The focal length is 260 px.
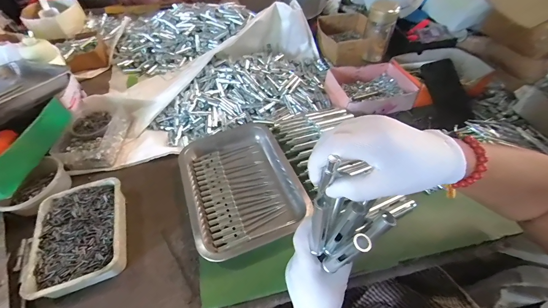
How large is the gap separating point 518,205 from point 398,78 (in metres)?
0.412

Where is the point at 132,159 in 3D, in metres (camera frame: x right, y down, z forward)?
(-0.298, 0.012, 0.554)

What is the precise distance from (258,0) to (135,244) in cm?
137.0

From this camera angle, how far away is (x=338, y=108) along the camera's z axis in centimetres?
58.7

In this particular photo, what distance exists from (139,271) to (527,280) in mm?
866

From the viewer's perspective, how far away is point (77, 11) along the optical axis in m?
0.919

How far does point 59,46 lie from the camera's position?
2.560 ft

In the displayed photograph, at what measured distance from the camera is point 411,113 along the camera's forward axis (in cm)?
61.5

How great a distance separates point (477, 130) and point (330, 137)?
0.481m

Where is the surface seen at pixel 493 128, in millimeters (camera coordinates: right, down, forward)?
(452, -52, 540)

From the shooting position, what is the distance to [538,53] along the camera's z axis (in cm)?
57.4

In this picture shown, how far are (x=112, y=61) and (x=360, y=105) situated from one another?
0.735m

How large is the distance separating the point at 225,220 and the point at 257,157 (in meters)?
0.152

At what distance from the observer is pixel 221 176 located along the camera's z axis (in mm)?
503

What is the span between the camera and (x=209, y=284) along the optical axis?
15.10 inches

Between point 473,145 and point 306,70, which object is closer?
point 473,145

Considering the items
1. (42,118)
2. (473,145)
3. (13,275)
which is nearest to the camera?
(473,145)

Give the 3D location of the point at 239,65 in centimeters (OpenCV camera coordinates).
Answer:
(-8.7, -21.9, 65.3)

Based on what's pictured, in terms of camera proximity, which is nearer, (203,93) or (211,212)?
(211,212)

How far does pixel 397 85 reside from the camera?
2.089ft

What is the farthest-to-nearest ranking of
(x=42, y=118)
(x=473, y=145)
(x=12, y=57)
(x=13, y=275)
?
(x=12, y=57), (x=42, y=118), (x=13, y=275), (x=473, y=145)

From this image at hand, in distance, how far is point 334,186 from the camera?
0.805 ft

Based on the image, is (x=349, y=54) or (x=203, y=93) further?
(x=349, y=54)
